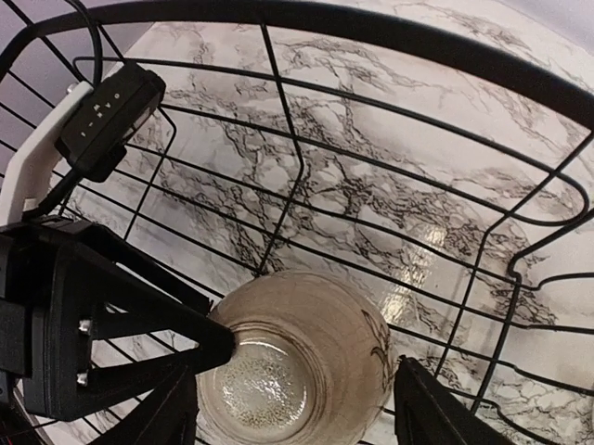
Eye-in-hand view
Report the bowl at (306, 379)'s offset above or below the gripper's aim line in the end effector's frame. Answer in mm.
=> 21 mm down
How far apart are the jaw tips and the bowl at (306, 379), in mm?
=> 27 mm
